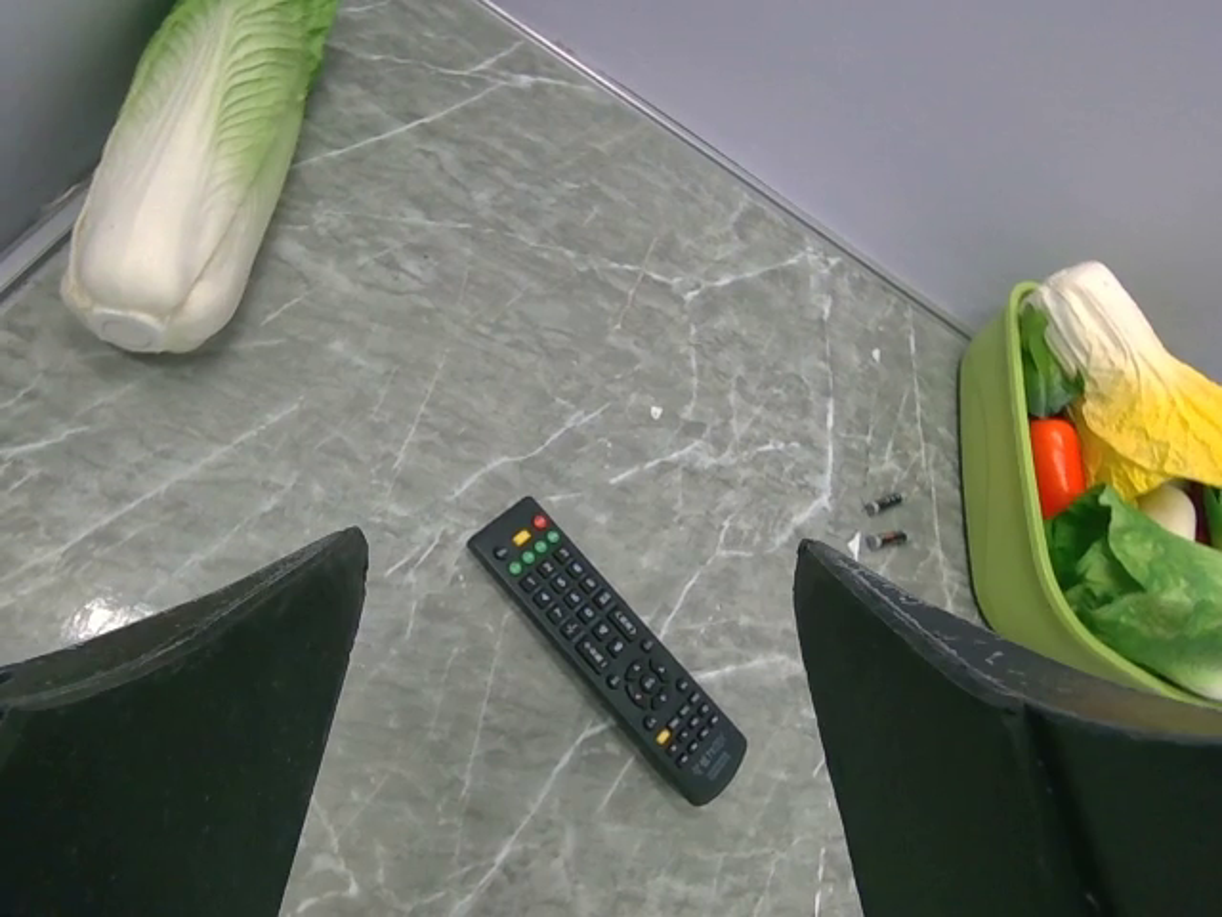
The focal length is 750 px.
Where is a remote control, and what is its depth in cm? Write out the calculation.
Location: (680, 730)
Opposite edges: (496, 518), (726, 784)
Span in the image = √((726 − 496)² + (784 − 518)²) = 352 px
Physical span ≈ 18.5 cm
Depth = focal length × physical span ÷ span in the image = 750 × 18.5 ÷ 352 = 39.4 cm
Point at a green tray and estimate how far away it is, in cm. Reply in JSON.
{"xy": [1020, 597], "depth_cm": 52.3}
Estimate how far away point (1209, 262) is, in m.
0.627
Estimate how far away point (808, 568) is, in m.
0.140
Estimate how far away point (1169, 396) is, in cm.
54.5
